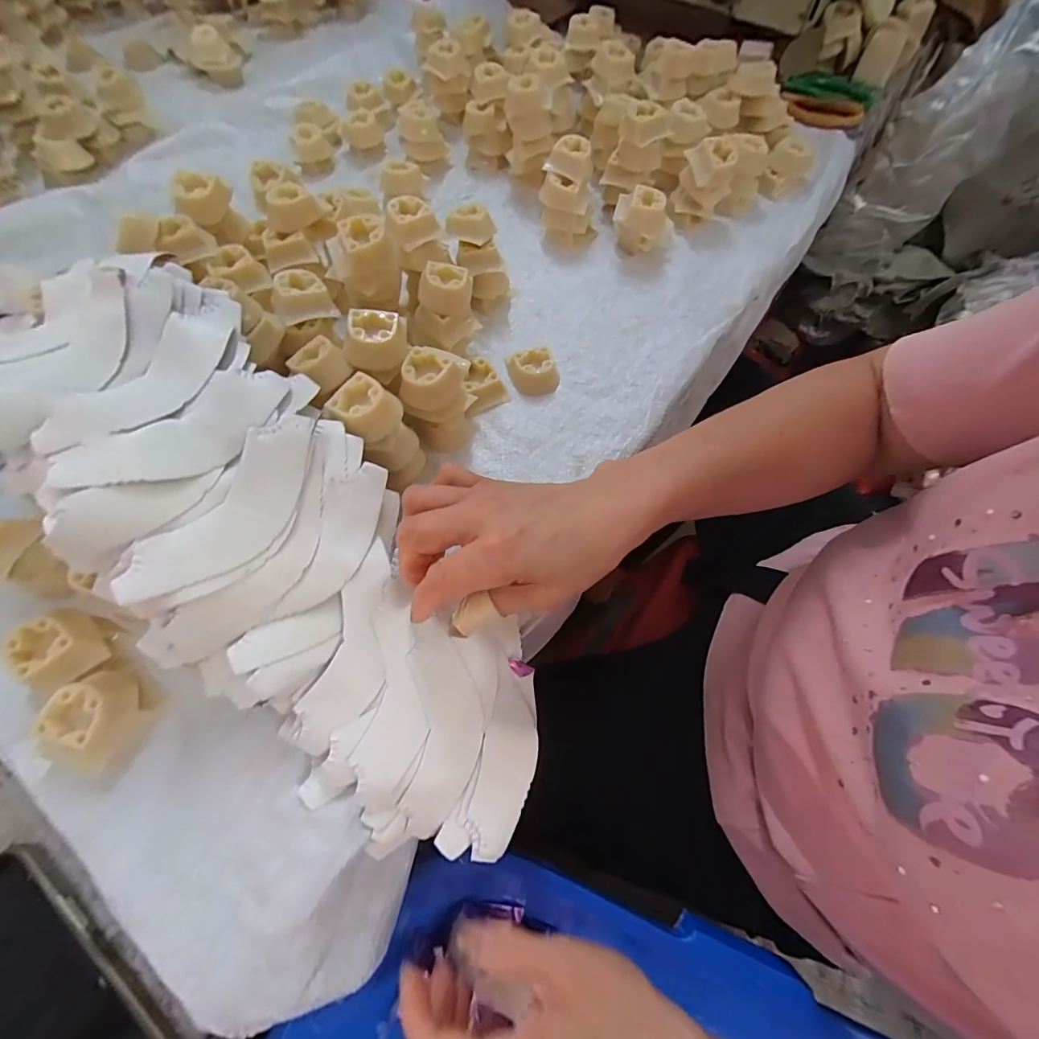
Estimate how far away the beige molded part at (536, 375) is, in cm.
36.4
